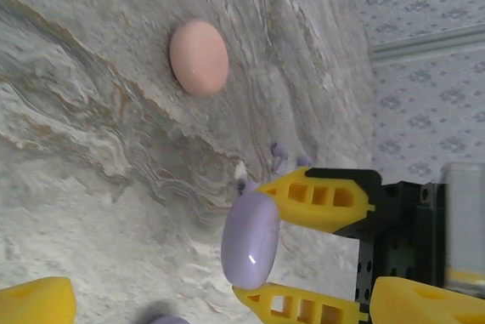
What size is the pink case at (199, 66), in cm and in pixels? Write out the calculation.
Physical span: about 4.8 cm
Edges: (199, 19), (199, 95)
Span in pixels = 95 - 19 = 76 px
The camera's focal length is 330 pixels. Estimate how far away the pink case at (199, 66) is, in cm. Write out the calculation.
Distance = focal length * physical span / span in pixels = 330 * 4.8 / 76 = 20.8 cm
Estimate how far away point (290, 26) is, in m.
0.381
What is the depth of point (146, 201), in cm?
20.0
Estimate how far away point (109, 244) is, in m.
0.178
